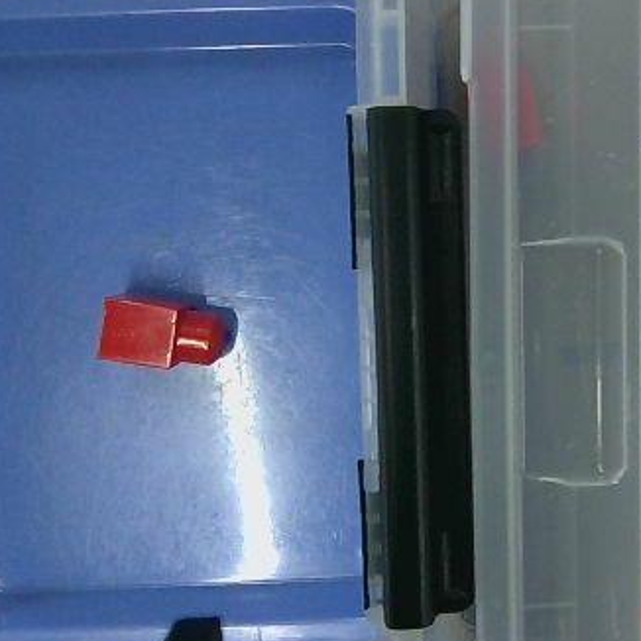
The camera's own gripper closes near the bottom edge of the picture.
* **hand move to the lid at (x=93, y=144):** left 191 mm, up 103 mm and forward 325 mm
